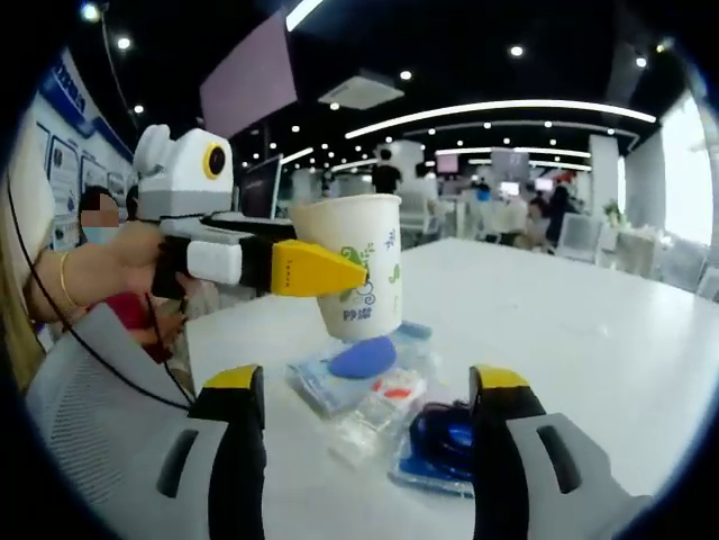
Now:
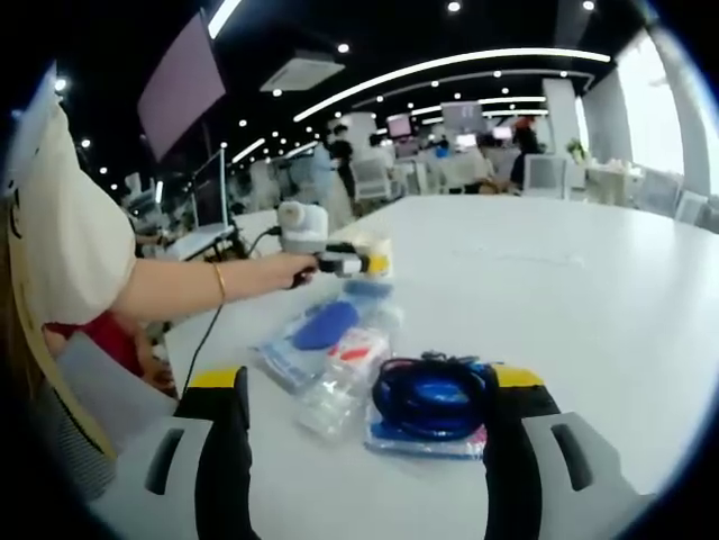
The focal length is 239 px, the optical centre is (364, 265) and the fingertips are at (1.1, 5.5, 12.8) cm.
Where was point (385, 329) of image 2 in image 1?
[424, 373]
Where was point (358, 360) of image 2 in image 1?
[399, 399]
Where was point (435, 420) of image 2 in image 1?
[462, 462]
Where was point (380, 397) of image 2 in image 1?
[416, 437]
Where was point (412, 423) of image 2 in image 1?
[447, 464]
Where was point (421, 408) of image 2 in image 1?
[453, 452]
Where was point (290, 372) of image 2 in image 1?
[324, 397]
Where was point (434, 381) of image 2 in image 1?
[462, 427]
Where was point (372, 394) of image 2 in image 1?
[409, 433]
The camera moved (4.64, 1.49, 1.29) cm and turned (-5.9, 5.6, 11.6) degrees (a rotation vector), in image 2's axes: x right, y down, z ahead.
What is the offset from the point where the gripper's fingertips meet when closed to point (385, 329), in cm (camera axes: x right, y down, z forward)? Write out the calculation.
Same point in image 1: (424, 373)
Lens distortion: too large to triangulate
Estimated depth ≈ 28.8 cm
Right of the camera = (x - centre x) · depth / focal length = (385 - 364) · 28.8 / 239 = 2.5 cm
Down from the camera = (y - centre y) · depth / focal length = (329 - 265) · 28.8 / 239 = 7.7 cm
Offset = (right, down, depth) - fingertips = (2.5, 7.7, 28.8) - (1.1, 5.5, 12.8) = (1.4, 2.2, 16.0) cm
Would closing now pinch that exact spot? no
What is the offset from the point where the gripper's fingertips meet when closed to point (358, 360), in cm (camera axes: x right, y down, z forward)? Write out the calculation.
Same point in image 1: (399, 399)
Lens distortion: too large to triangulate
Estimated depth ≈ 21.7 cm
Right of the camera ≈ -0.6 cm
Down from the camera ≈ 9.1 cm
Offset = (right, down, depth) - fingertips = (-0.6, 9.1, 21.7) - (1.1, 5.5, 12.8) = (-1.7, 3.6, 8.9) cm
Would closing now pinch that exact spot? no
